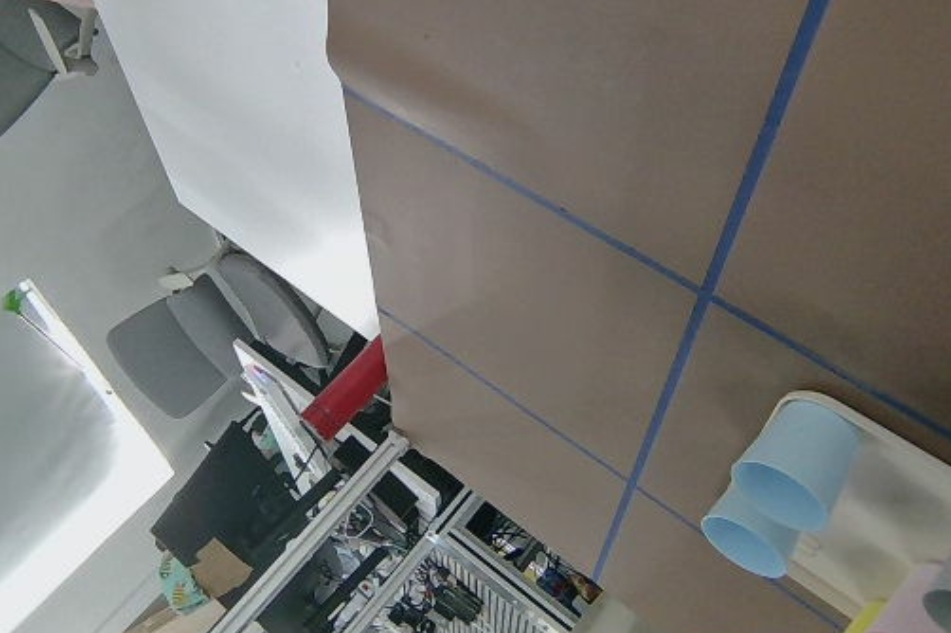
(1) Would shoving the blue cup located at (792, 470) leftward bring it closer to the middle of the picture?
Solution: yes
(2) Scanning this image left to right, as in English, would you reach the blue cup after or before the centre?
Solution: after
